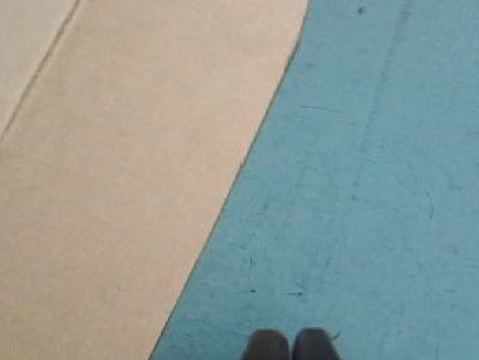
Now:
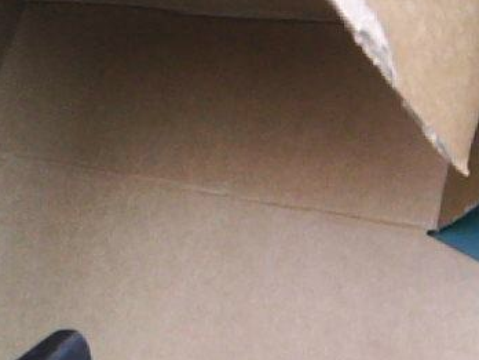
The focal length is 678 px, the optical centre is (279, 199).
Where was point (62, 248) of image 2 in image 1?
out of view
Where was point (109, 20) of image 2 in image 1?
out of view
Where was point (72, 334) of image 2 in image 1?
on the gripper
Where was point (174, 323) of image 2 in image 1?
out of view
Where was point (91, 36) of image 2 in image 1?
out of view
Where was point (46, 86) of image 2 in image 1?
out of view
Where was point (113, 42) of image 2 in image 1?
out of view
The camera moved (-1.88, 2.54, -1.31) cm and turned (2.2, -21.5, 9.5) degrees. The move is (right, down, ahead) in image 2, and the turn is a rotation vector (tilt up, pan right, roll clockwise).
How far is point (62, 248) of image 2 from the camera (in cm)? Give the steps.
Same point in image 1: out of view, so can't triangulate
Depth ~ 36.3 cm
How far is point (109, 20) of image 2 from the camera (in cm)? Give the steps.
Same point in image 1: out of view, so can't triangulate
Depth ~ 39.5 cm
